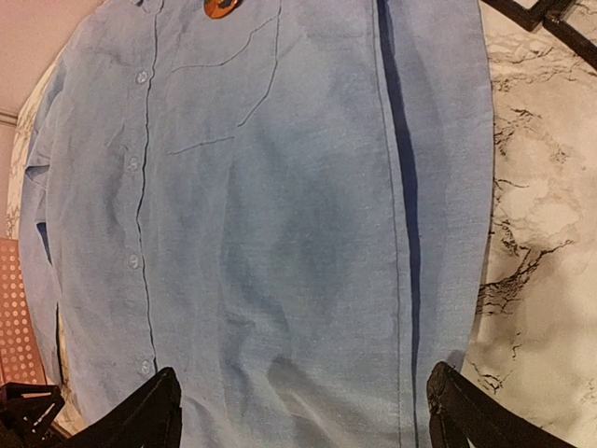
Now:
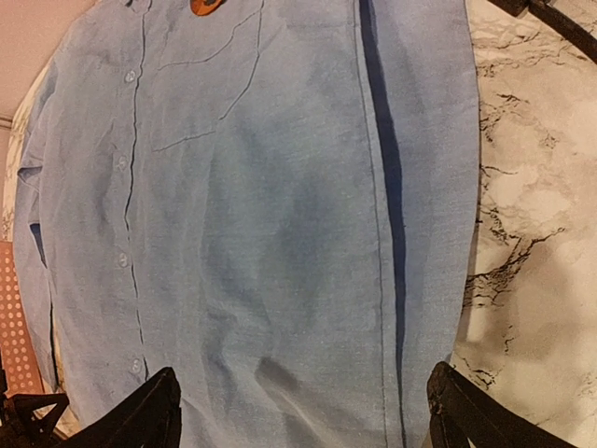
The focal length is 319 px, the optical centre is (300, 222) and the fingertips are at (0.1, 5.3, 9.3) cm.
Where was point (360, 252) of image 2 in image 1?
[378, 262]
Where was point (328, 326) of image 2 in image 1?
[347, 333]
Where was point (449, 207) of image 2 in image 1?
[463, 219]
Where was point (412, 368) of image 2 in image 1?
[425, 372]
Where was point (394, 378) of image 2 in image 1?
[409, 383]
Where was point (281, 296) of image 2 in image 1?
[300, 303]
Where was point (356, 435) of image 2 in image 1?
[372, 437]
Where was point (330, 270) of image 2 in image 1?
[349, 279]
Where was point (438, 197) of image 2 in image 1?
[453, 209]
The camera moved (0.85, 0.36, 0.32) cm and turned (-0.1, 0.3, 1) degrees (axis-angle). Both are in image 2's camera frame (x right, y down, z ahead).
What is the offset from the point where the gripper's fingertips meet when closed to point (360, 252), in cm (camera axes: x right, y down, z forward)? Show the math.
Match in image 1: (378, 262)
Lens distortion: small
Corrected for the turn = (378, 262) rotated by (0.1, -0.3, -1) degrees = (377, 260)
Parallax in x = 377 - 360 = 17 px
Pixels from centre = 377 - 300 = 77 px
Depth = (focal length * move right - pixels from centre * move ahead) / parallax = (319 * 0.85 - 77 * 0.32) / 17 = (271.15 - 24.64) / 17 = 246.51 / 17 = 14.5 cm
Right of the camera = (x - centre x) * depth / focal length = (360 - 300) * 14.5 / 319 = 2.7 cm
Down from the camera = (y - centre y) * depth / focal length = (252 - 222) * 14.5 / 319 = 1.4 cm
Offset = (right, down, depth) - fingertips = (2.7, 1.4, 14.5) - (0.1, 5.3, 9.3) = (2.6, -3.9, 5.2) cm
Between the fingers? no
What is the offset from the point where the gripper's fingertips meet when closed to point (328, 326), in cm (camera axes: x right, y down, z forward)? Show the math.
Match in image 1: (347, 333)
Lens distortion: small
Corrected for the turn = (347, 333) rotated by (0.1, -0.3, -1) degrees = (347, 331)
Parallax in x = 347 - 328 = 19 px
Pixels from centre = 347 - 300 = 47 px
Depth = (focal length * move right - pixels from centre * move ahead) / parallax = (319 * 0.85 - 47 * 0.32) / 19 = (271.15 - 15.04) / 19 = 256.11 / 19 = 13.5 cm
Right of the camera: about 1.3 cm
Down from the camera: about 4.6 cm
Offset = (right, down, depth) - fingertips = (1.3, 4.6, 13.5) - (0.1, 5.3, 9.3) = (1.2, -0.7, 4.2) cm
Between the fingers? no
